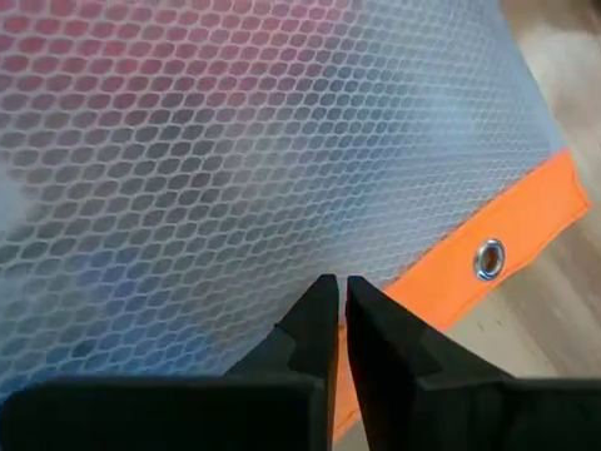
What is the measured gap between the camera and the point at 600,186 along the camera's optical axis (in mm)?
163

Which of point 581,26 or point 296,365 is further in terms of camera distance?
point 581,26

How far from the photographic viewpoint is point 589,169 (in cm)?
16.3

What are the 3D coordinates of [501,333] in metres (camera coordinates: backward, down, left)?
(-0.140, 0.038, -0.071)

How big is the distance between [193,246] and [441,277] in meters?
0.081

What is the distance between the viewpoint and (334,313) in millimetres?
81

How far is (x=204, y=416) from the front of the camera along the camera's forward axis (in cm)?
3.4

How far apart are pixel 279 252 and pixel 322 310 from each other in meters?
0.035

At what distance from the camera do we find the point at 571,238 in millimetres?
156

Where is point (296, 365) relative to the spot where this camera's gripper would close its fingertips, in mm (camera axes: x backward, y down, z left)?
(49, 2, 13)

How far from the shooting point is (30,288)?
0.296 feet

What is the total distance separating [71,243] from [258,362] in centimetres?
6.0

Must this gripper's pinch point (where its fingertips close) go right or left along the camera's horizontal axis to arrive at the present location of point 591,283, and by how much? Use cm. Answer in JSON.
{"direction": "right", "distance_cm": 10.2}

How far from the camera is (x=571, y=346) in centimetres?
14.7

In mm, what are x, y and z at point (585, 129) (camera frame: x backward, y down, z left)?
(-165, -40, -119)

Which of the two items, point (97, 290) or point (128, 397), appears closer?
point (128, 397)

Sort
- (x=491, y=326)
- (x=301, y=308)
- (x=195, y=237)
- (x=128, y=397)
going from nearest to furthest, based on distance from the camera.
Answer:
(x=128, y=397) < (x=301, y=308) < (x=195, y=237) < (x=491, y=326)

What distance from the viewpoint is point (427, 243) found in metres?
0.134

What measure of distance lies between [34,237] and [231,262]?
45 millimetres

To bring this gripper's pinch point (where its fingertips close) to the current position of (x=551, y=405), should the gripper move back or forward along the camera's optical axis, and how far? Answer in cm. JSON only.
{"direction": "back", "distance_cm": 7.5}

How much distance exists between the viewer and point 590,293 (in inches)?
6.05

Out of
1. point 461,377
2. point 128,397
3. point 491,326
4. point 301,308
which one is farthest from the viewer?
point 491,326

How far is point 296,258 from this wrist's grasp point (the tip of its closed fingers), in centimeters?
1.8

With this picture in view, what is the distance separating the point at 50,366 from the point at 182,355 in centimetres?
2.8

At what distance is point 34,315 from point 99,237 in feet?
0.071

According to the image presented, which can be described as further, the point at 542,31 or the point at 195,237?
the point at 542,31

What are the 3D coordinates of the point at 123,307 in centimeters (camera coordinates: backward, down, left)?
(-9.7, 2.0, 4.2)
